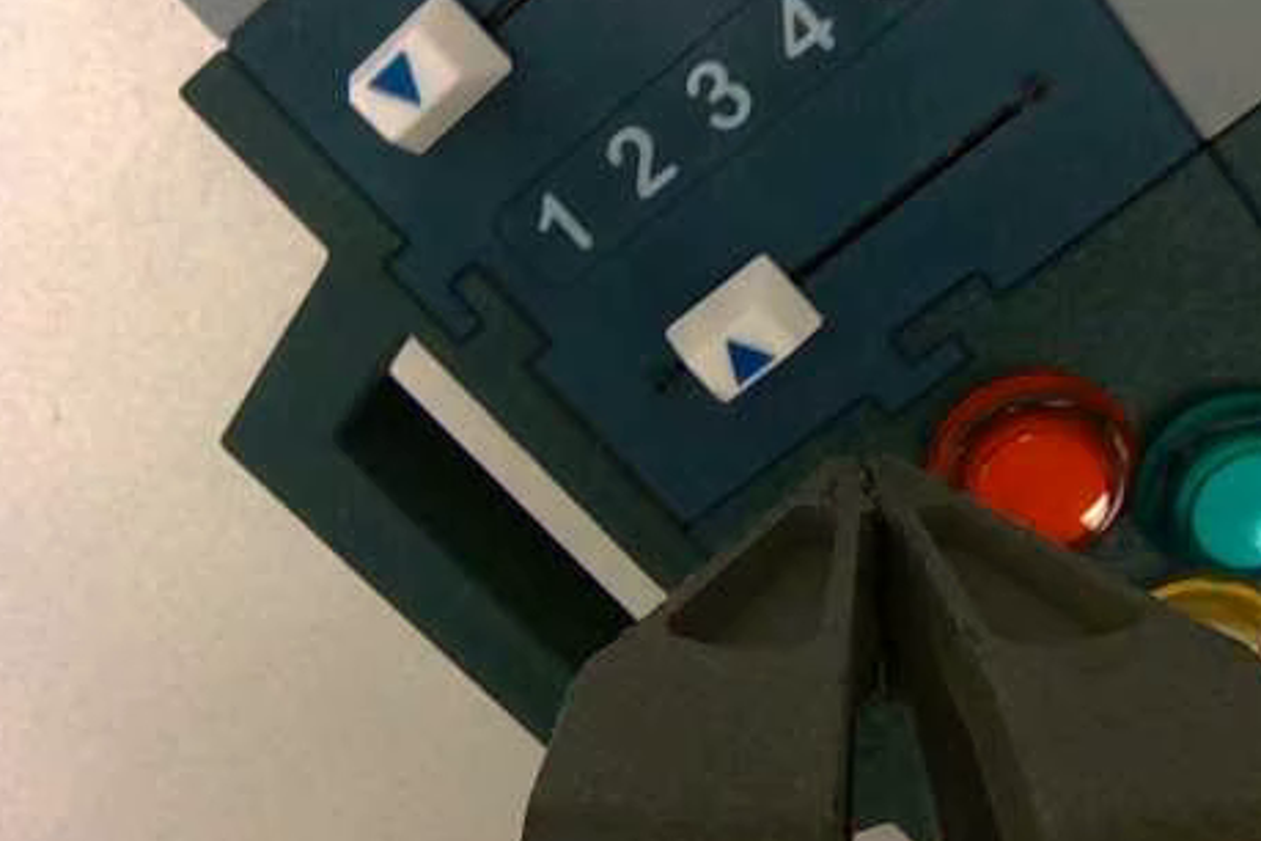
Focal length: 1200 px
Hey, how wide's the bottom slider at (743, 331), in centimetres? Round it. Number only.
2
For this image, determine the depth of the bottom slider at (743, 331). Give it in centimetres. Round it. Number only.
16
